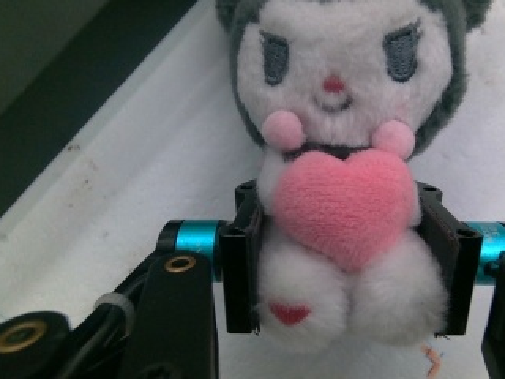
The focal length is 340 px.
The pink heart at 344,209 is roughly 2 cm across.
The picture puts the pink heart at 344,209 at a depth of 6 cm.
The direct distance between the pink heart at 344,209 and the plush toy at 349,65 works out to 3 cm.
